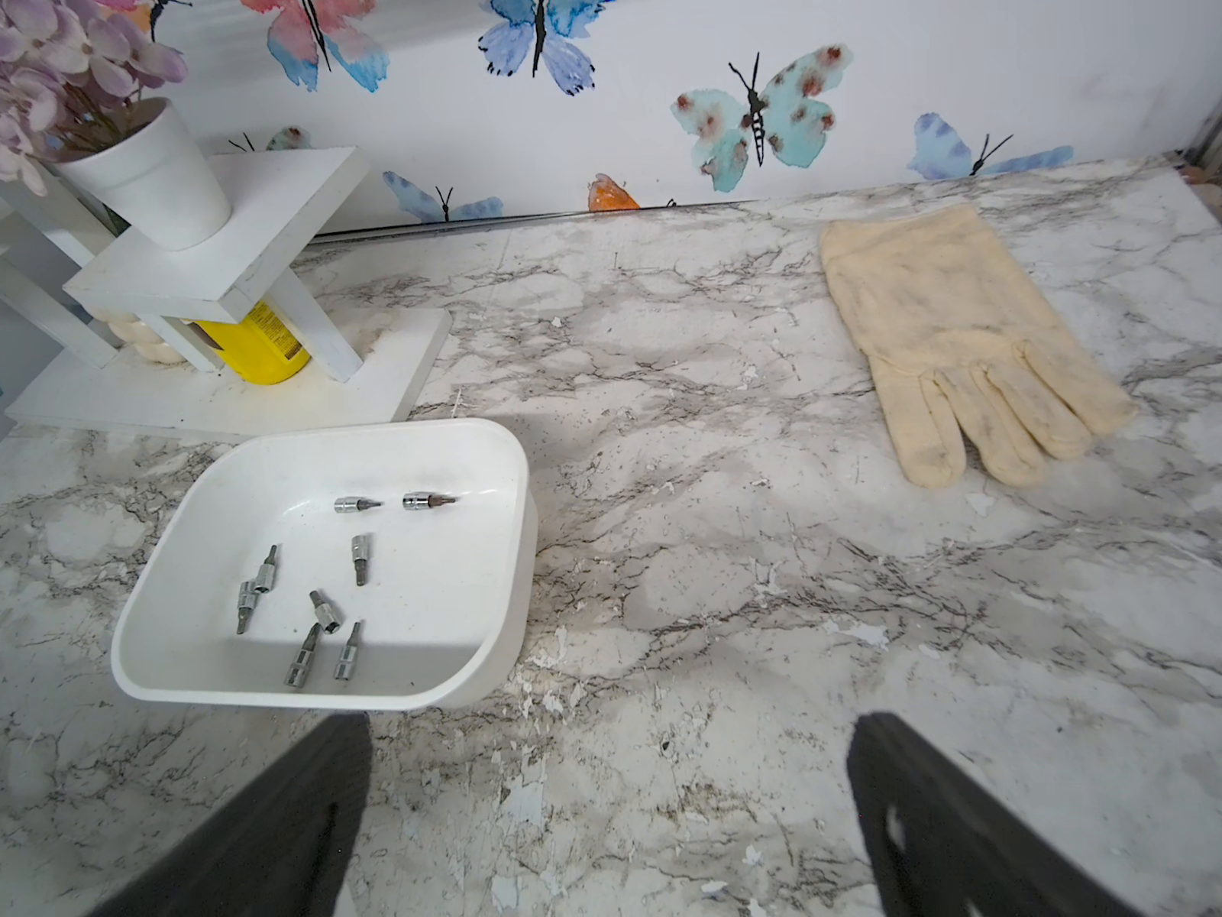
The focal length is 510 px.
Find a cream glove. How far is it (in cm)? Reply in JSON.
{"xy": [956, 329], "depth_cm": 35.9}
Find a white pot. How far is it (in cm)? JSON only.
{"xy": [147, 176], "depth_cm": 28.6}
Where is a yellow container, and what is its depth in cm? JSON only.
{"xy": [259, 348], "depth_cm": 42.4}
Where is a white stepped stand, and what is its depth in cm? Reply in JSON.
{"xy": [371, 348], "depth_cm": 47.0}
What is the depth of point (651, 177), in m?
0.530
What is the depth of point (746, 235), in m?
0.478
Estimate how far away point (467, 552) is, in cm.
35.4
